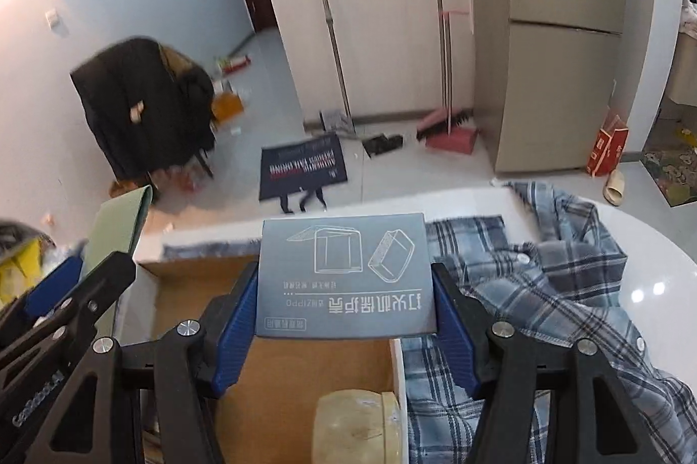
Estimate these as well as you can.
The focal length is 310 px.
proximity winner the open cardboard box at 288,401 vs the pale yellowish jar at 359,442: the pale yellowish jar
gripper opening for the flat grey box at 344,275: 6 cm
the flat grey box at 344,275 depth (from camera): 11 cm
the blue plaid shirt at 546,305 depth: 19 cm
